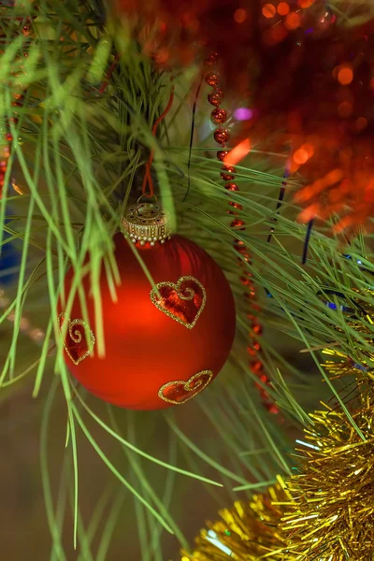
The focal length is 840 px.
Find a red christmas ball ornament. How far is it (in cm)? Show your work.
Pixel: (152, 320)
Edge pixels: (124, 406), (179, 236)
Apparent size = √((179 − 124)² + (406 − 236)²) = 179 px
Actual size ≈ 6.9 cm
Depth = focal length × actual size / apparent size = 840 × 6.9 / 179 = 32.4 cm
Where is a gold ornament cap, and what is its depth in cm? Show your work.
Pixel: (147, 222)
Edge pixels: (134, 205), (163, 243)
Apparent size = √((163 − 134)² + (243 − 205)²) = 48 px
Actual size ≈ 1.9 cm
Depth = focal length × actual size / apparent size = 840 × 1.9 / 48 = 33.2 cm
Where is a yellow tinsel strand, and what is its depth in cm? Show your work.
Pixel: (247, 531)
Edge pixels: (181, 560), (290, 499)
Apparent size = √((290 − 181)² + (560 − 499)²) = 125 px
Actual size ≈ 5.2 cm
Depth = focal length × actual size / apparent size = 840 × 5.2 / 125 = 34.9 cm
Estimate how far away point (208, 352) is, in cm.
33.0
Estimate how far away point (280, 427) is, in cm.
42.6
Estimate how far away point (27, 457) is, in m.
0.422
